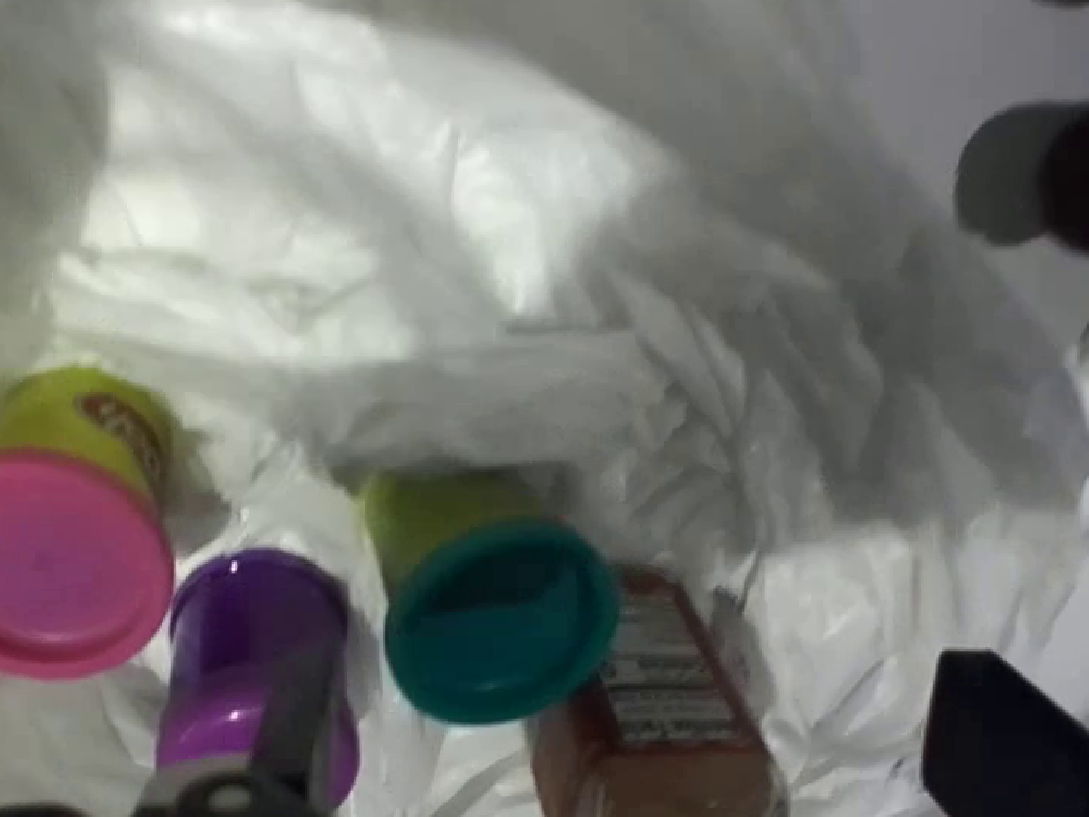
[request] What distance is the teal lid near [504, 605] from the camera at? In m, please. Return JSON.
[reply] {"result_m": 0.238}
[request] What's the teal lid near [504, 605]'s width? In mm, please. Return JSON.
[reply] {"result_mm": 50}
